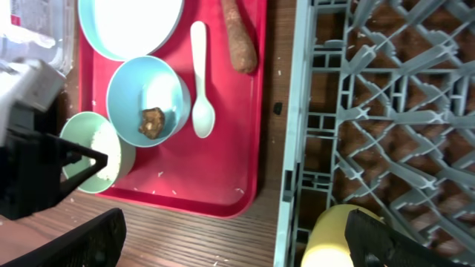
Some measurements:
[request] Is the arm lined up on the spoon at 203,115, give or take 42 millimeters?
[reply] Nope
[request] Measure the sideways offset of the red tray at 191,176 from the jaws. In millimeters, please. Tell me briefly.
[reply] 64 millimeters to the left.
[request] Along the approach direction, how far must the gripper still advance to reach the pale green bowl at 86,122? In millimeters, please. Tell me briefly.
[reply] Close to 264 millimeters.
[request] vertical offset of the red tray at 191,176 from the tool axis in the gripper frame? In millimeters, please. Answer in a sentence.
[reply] The up/down offset of the red tray at 191,176 from the tool axis, in gripper coordinates, is 132 millimeters down.
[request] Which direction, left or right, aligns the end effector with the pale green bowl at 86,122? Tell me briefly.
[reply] Easy: left.
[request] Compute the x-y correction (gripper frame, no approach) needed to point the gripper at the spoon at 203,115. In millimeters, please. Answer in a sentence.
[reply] To center the spoon at 203,115 on the tool axis, the gripper moves 45 millimeters to the left and 45 millimeters down.
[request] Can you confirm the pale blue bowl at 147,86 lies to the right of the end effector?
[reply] Nope
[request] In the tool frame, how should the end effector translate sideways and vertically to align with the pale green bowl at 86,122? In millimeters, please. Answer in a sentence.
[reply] Move the gripper 228 millimeters to the left and 64 millimeters down.
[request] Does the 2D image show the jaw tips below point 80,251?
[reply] Nope.
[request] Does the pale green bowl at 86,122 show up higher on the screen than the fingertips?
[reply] Yep.
